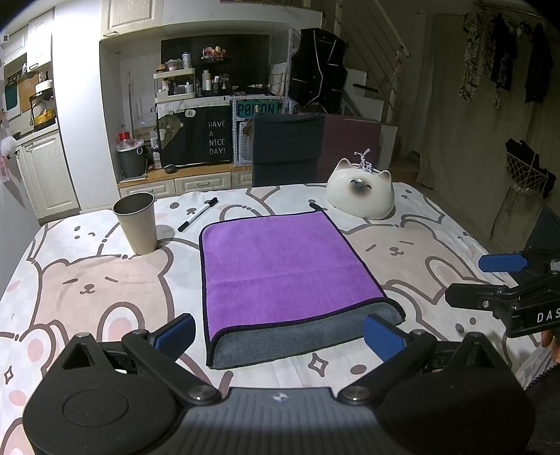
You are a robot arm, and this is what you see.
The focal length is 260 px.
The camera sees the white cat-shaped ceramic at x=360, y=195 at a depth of 585 millimetres.
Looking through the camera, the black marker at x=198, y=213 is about 587 millimetres away.
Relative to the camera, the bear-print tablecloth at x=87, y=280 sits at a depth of 403 millimetres.
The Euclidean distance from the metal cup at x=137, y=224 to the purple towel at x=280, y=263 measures 271 millimetres.
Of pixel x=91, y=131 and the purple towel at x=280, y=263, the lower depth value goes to the purple towel at x=280, y=263.
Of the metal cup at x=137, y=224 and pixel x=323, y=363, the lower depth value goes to pixel x=323, y=363.
